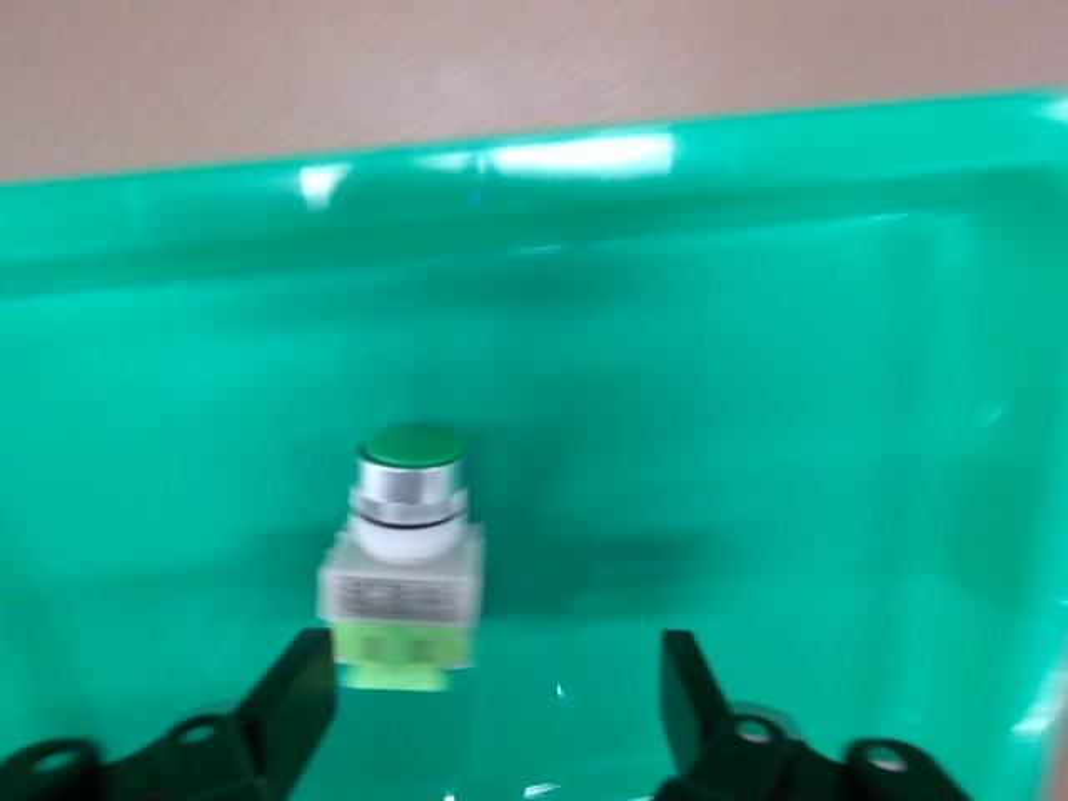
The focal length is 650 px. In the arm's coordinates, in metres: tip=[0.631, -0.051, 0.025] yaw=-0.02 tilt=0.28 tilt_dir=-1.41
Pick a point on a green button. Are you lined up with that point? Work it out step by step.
Green button: at (406, 446)
Spot straight below the gripper: (498, 580)
Error right in the image ≈ -0.022 m
Error up in the image ≈ 0.049 m
Image right, in the arm's axes = (cos(yaw), sin(yaw)) = (cos(-0.02), sin(-0.02)) = (1.000, -0.020)
Image up, in the arm's axes = (-sin(yaw), cos(yaw)) = (0.020, 1.000)
Move = error right · image right + error up · image up = -0.022 · (1.000, -0.020) + 0.049 · (0.020, 1.000) = (-0.021, 0.049) m
Goal = tip + move = (0.631, -0.051) + (-0.021, 0.049) = (0.610, -0.002) m
Distance to move = √((-0.021)² + 0.049²) = 0.053 m
Lined up (within 0.02 m)? 0.053 ≥ 0.02, so no
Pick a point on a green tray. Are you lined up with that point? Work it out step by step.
Green tray: at (743, 359)
Spot straight below the gripper: (498, 580)
Error right in the image ≈ 0.069 m
Error up in the image ≈ 0.065 m
Image right, in the arm's axes = (cos(yaw), sin(yaw)) = (cos(-0.02), sin(-0.02)) = (1.000, -0.020)
Image up, in the arm's axes = (-sin(yaw), cos(yaw)) = (0.020, 1.000)
Move = error right · image right + error up · image up = 0.069 · (1.000, -0.020) + 0.065 · (0.020, 1.000) = (0.070, 0.064) m
Goal = tip + move = (0.631, -0.051) + (0.070, 0.064) = (0.701, 0.013) m
Distance to move = √(0.070² + 0.064²) = 0.095 m
Lined up (within 0.02 m)? 0.095 ≥ 0.02, so no
